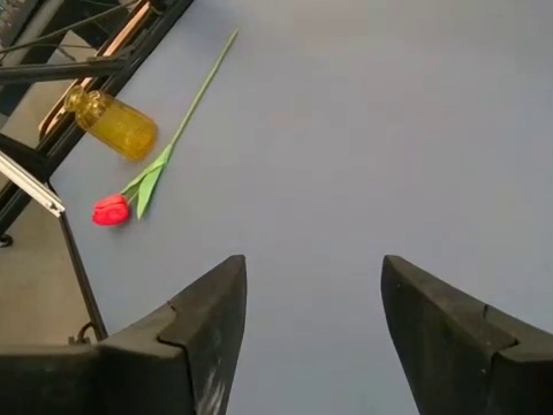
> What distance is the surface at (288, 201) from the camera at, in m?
0.379 m
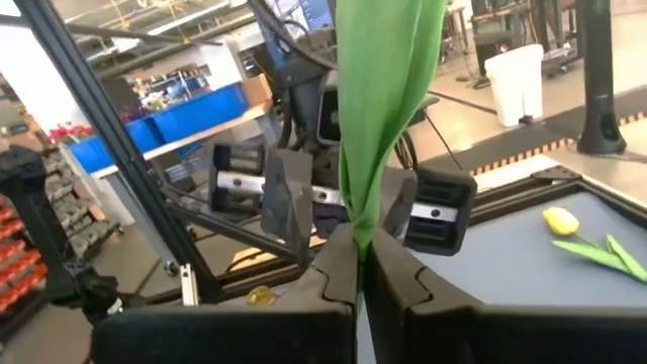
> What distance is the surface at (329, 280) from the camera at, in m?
0.067 m
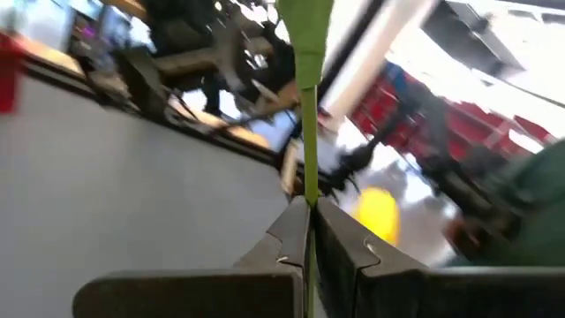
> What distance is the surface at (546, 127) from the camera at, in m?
4.081 m
